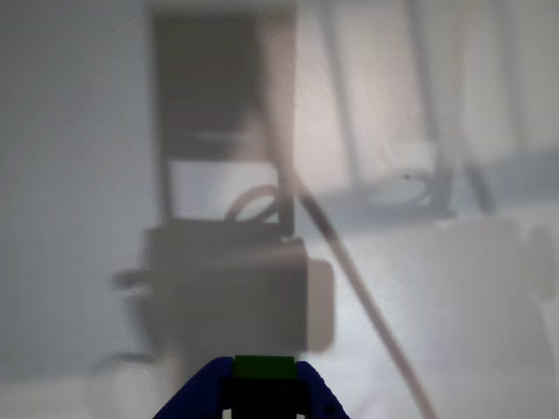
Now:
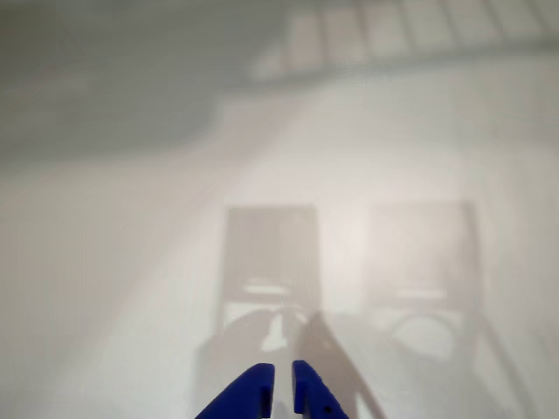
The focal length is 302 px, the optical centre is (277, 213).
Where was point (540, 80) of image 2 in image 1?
out of view
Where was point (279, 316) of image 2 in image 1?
moved
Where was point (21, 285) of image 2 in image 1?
out of view
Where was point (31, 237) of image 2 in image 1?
out of view
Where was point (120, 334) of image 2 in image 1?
out of view
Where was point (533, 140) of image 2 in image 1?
out of view
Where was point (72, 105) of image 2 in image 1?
out of view
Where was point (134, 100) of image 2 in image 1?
[87, 265]
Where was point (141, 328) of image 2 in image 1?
out of view
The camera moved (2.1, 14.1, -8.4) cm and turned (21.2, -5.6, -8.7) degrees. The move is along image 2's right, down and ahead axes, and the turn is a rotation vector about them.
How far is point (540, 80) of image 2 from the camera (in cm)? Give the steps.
Same point in image 1: out of view, so can't triangulate
Depth by eye ≈ 15.9 cm
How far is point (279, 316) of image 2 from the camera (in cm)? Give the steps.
Same point in image 1: it moved, so can't triangulate
Depth by eye ≈ 13.8 cm
